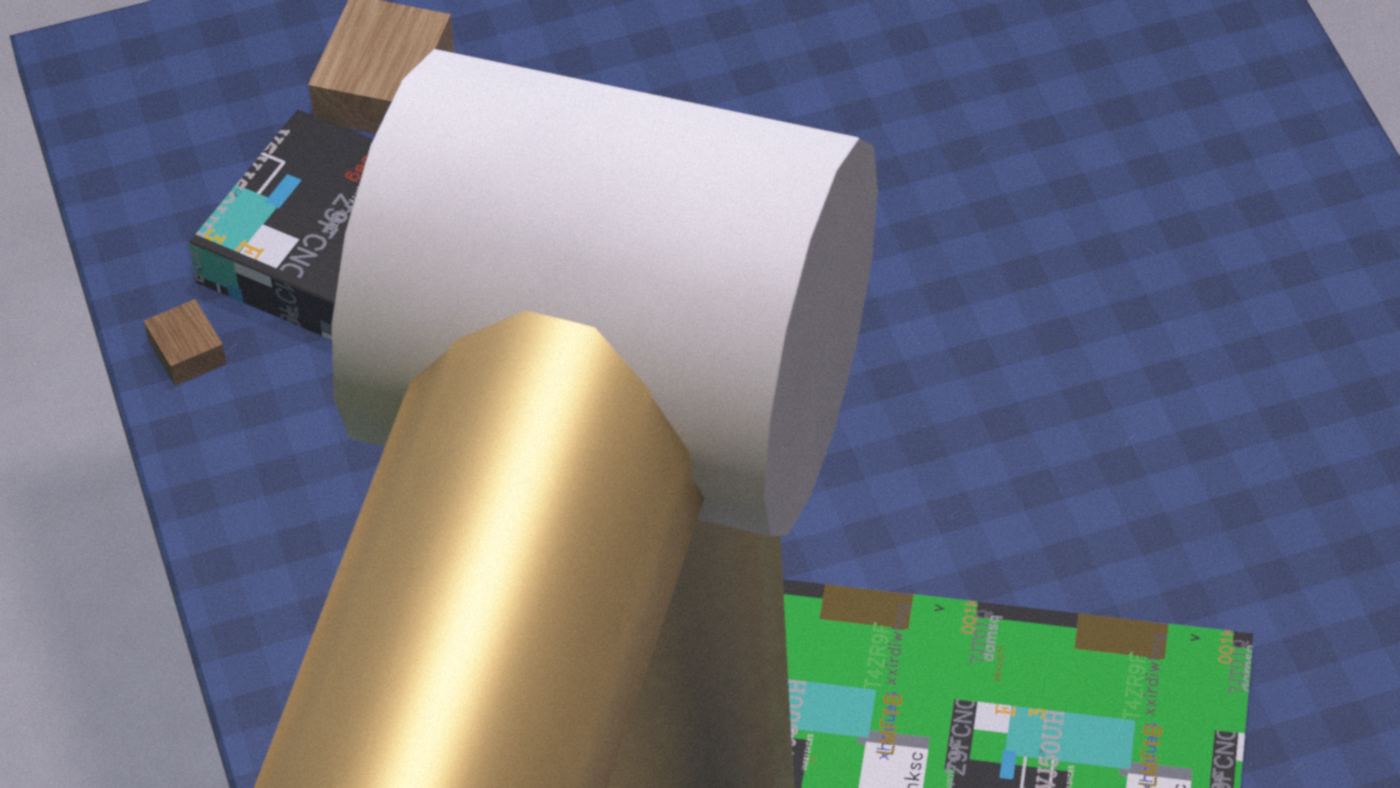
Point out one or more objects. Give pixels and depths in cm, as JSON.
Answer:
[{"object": "block", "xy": [373, 60], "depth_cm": 170.4}]

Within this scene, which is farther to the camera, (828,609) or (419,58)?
(419,58)

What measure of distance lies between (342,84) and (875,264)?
251 millimetres

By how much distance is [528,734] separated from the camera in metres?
0.837

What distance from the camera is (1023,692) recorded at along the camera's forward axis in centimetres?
149.8

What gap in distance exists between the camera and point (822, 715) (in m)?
1.494

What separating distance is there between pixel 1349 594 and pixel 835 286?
2.200ft

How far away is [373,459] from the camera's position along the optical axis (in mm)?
1595

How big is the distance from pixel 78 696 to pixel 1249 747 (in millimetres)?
1005

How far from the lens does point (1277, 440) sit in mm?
1589

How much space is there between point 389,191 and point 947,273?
2.556ft

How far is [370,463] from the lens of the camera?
1.594 metres

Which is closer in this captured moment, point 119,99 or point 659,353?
point 659,353

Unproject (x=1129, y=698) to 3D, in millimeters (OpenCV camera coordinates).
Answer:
(168, 119, 1495)

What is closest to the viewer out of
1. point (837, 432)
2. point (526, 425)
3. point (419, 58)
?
point (526, 425)

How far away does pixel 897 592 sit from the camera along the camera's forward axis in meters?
1.529

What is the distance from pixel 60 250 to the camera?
2.529m

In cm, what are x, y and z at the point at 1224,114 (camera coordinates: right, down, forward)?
(23.4, -12.4, 170.3)
